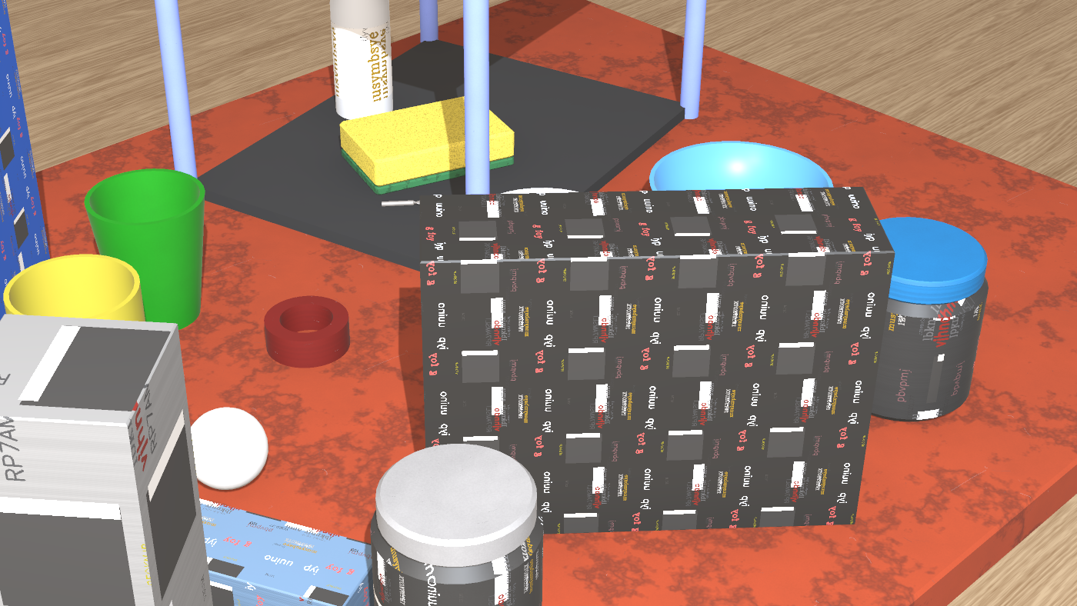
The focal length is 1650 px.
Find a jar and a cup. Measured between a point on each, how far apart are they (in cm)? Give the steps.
Jar: at (457, 531), depth ≈ 68.8 cm
Cup: at (157, 242), depth ≈ 96.5 cm
Difference across the image ≈ 23.0 cm
Depth difference = 96.5 - 68.8 = 27.7 cm
Total distance = √(difference across the image² + depth difference²) = √(23.0² + 27.7²) = 36.0 cm
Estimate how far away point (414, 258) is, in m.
1.071
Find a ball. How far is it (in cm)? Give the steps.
Location: (228, 447)
Edges: (225, 407), (235, 488)
Span in the image = √((235 - 225)² + (488 - 407)²) = 82 px
Real span ≈ 4.2 cm
Distance = focal length × real span / span in the image = 1650 × 4.2 / 82 = 84.5 cm
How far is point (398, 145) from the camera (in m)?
1.146
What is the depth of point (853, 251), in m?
0.774
